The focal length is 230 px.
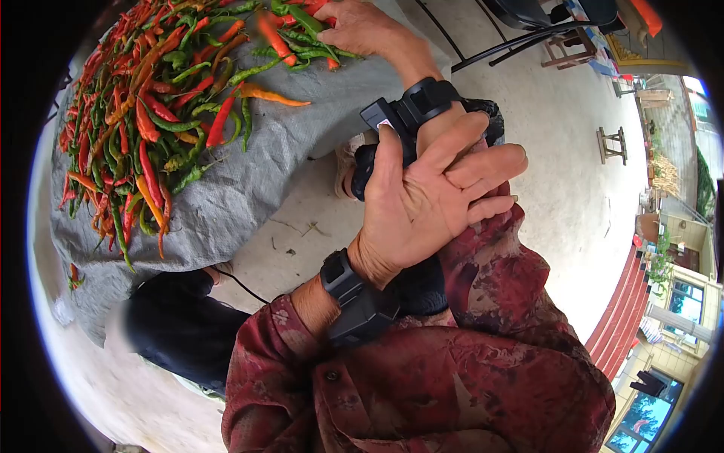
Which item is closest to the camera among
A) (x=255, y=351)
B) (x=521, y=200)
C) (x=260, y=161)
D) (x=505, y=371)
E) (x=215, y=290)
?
(x=505, y=371)

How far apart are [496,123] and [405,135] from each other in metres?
0.656

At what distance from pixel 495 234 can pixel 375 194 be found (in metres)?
0.111

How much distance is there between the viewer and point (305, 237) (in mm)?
670

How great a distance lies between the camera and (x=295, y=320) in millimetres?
204

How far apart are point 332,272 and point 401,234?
2.84 inches

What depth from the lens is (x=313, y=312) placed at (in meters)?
0.205

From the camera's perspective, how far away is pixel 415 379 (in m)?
0.185

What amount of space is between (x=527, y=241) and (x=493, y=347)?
1101 millimetres

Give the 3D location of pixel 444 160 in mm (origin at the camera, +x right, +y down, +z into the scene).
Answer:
(47, -53, 161)

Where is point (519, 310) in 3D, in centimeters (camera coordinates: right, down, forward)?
(11.0, 6.2, 15.2)

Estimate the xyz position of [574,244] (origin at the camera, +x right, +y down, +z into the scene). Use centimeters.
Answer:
(145.9, 9.5, 128.6)

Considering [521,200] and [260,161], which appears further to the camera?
[521,200]

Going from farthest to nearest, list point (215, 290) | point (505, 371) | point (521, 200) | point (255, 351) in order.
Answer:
point (521, 200), point (215, 290), point (255, 351), point (505, 371)

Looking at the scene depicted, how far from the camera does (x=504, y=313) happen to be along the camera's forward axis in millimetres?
160

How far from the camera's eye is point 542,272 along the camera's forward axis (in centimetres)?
16.6

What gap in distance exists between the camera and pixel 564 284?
1.324 m

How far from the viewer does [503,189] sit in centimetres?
20.0

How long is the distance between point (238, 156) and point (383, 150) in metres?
0.184

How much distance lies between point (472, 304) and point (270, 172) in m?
0.249

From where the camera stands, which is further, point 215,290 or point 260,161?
point 215,290

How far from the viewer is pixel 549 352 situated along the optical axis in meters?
0.115
